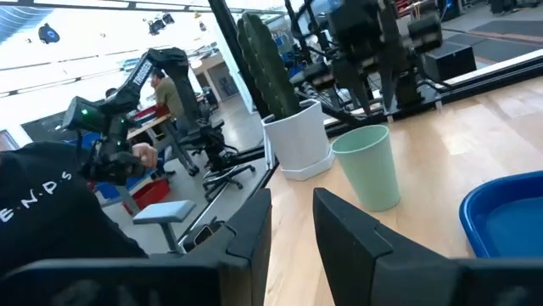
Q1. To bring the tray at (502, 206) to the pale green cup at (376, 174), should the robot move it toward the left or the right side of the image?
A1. Left

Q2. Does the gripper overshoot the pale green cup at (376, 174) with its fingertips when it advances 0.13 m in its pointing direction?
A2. No

